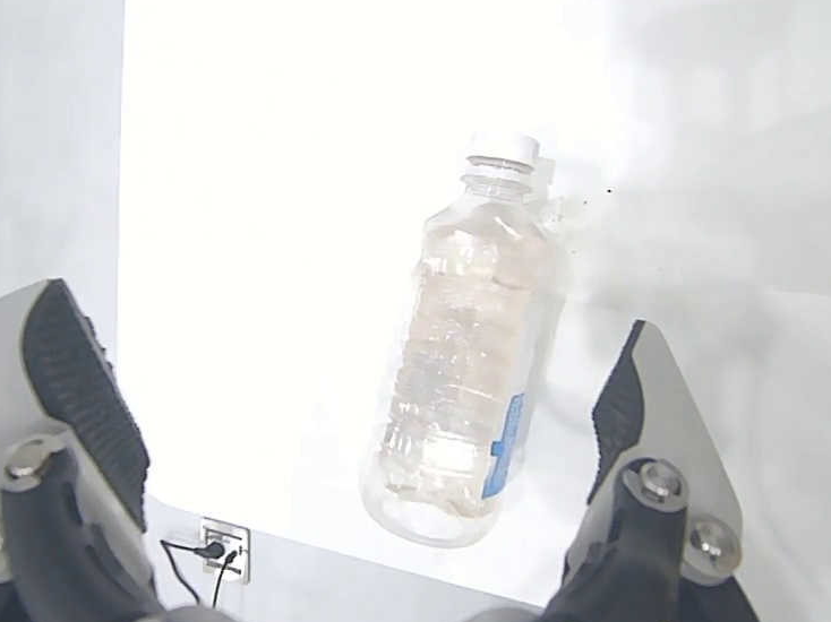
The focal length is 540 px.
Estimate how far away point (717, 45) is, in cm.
23.1
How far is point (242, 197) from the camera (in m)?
0.32
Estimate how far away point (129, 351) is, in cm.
36.1
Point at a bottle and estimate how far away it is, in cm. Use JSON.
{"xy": [447, 441], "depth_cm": 28.5}
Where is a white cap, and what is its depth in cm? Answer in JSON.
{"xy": [503, 146], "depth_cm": 25.9}
